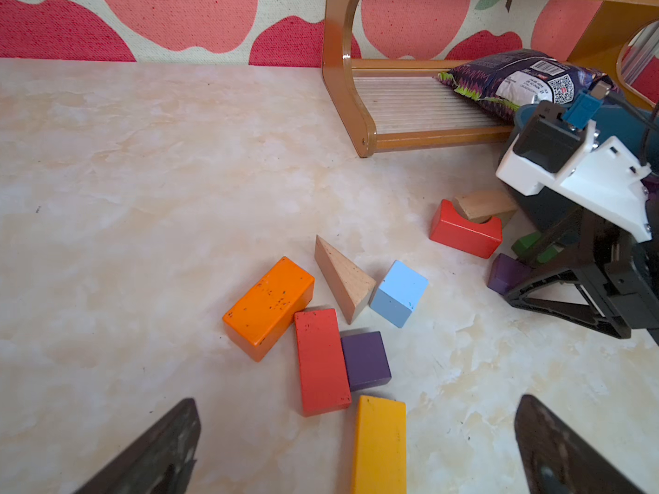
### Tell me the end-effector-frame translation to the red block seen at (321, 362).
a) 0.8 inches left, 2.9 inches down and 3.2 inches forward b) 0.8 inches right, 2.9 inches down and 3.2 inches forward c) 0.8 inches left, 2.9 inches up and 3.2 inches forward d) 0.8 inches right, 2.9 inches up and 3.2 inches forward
a

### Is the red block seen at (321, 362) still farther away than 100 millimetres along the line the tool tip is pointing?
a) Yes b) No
b

